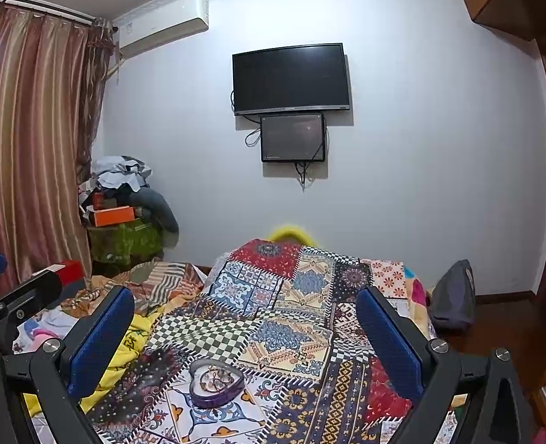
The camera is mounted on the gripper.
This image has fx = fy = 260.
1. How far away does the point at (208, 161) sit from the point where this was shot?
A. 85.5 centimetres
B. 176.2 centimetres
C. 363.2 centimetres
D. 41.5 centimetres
B
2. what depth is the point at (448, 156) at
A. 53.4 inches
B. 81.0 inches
A
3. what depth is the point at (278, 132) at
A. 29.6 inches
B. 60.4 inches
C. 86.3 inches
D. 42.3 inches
B
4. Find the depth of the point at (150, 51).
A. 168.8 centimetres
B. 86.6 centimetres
A
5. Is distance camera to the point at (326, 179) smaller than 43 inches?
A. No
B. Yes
A
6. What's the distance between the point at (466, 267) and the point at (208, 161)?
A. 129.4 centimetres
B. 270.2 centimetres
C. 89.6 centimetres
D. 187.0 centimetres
D
